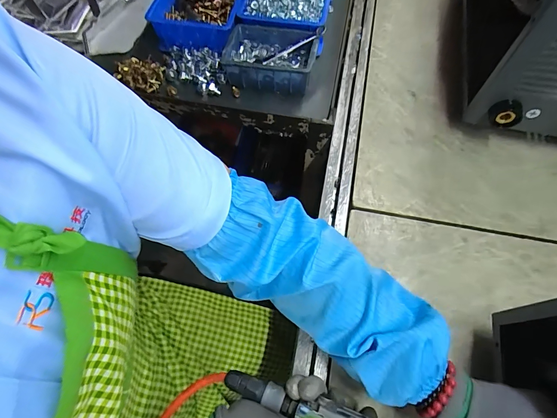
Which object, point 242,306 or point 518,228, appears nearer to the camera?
point 518,228

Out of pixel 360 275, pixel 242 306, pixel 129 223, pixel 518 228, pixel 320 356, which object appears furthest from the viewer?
pixel 242 306

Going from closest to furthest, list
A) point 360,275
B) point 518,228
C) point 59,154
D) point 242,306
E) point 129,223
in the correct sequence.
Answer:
1. point 59,154
2. point 129,223
3. point 360,275
4. point 518,228
5. point 242,306

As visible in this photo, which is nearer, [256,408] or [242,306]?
[256,408]

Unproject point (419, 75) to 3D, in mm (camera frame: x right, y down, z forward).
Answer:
(245, -232, 560)

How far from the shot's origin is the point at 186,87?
0.555 m

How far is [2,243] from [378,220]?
397mm

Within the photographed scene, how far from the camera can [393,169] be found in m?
0.483

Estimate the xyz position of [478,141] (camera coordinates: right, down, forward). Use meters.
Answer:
(0.308, -0.103, 0.496)

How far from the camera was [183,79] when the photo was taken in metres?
0.554

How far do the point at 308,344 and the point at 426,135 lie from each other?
0.360 meters

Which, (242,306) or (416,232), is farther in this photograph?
(242,306)

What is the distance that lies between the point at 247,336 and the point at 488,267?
36.1 centimetres

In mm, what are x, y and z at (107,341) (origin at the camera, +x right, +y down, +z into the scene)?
(-117, 90, 220)

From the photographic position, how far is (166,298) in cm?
51.7

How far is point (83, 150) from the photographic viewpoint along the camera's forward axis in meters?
0.192

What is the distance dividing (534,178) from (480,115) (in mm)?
116

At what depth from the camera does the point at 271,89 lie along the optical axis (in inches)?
21.13

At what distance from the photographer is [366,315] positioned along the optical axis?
0.965 ft

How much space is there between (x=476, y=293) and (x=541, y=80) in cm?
27.2

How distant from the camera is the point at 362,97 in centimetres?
56.1

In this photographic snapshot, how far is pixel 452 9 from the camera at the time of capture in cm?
67.5

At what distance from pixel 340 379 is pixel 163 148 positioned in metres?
0.315
